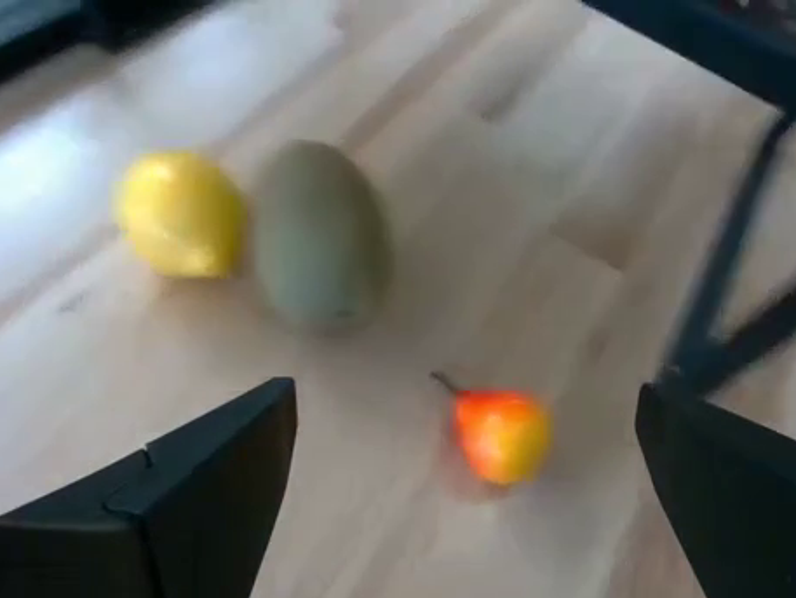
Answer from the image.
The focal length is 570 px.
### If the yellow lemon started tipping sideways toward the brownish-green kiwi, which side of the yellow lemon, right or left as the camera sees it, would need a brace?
Right

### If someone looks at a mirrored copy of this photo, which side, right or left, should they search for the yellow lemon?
Right

